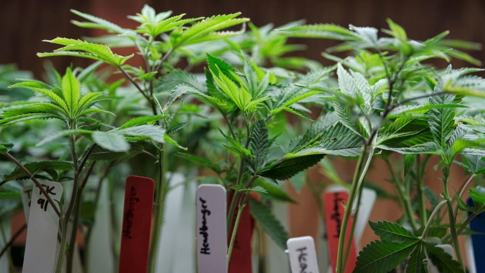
Question: How much greater is the camera distance to the white plastic plant label near x=364, y=212 than to the red plastic plant label near x=136, y=225 (centimeters)? Roughly is fine. Write numbers in words.
Answer: six centimetres

Question: How much greater is the camera distance to the spot at pixel x=167, y=228 than to the plant stem near x=158, y=212 (centimeters)? Roughly is fine. Write numbers in words.
Answer: eight centimetres

Question: How much greater is the camera distance to the spot at pixel x=190, y=134 than to the spot at pixel x=407, y=136 (centimeters)? Roughly is fine. Write numbers in words.
Answer: fifteen centimetres

Question: The plant label stake near x=42, y=230 is how far from the camera (centimeters)? Roughly is fine. Write numbers in words.
Answer: thirty-one centimetres

Question: Based on this photo, what's the distance between the white plastic plant label near x=364, y=212 and the plant label stake near x=42, y=230 (centimeters)? Roughly is fine. Write numbers in words.
Answer: twenty-two centimetres

Question: Give the depth of the spot at pixel x=214, y=221 relative to the camera. I need it in centimeters. Roughly is fine. Write numbers in words.
Answer: thirty-one centimetres

